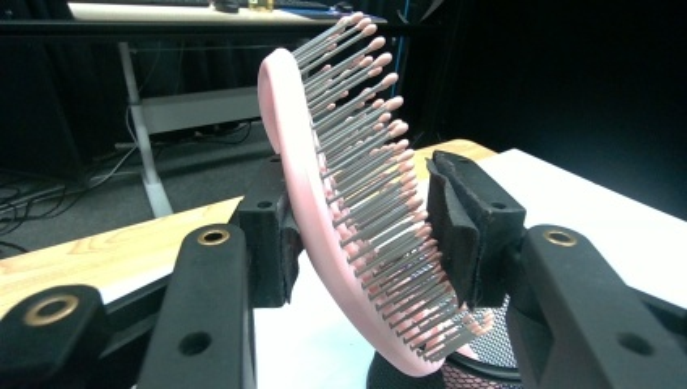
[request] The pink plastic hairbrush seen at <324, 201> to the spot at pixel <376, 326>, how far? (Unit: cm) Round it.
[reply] 4 cm
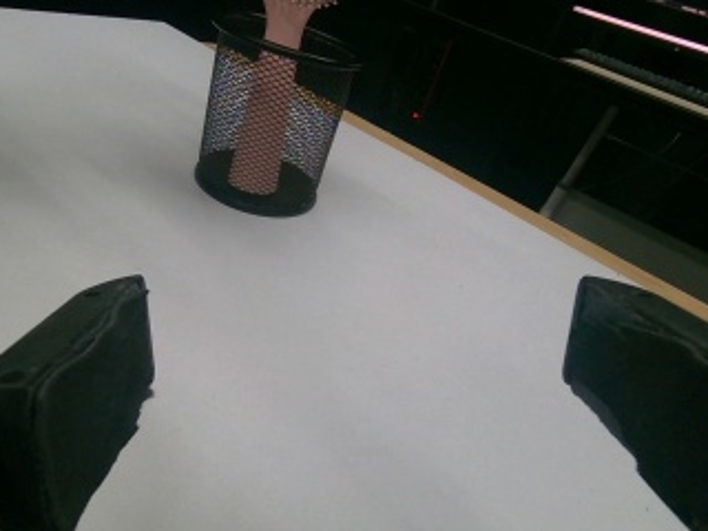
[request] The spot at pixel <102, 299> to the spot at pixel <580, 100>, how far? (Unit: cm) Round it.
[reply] 170 cm
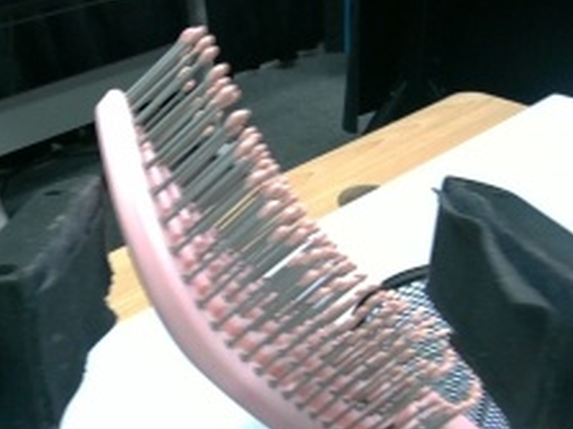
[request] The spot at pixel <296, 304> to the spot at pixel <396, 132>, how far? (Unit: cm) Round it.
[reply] 49 cm
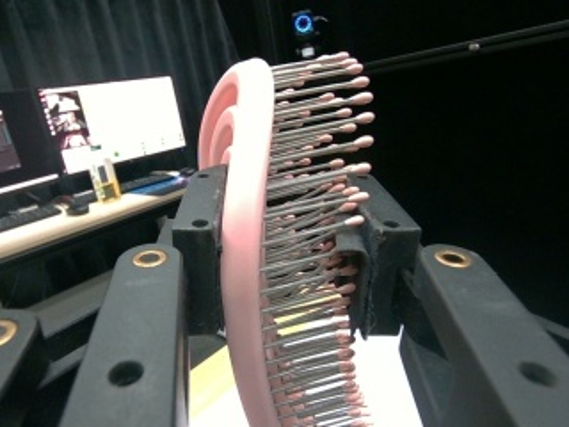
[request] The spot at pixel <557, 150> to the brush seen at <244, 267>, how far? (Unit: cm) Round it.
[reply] 117 cm
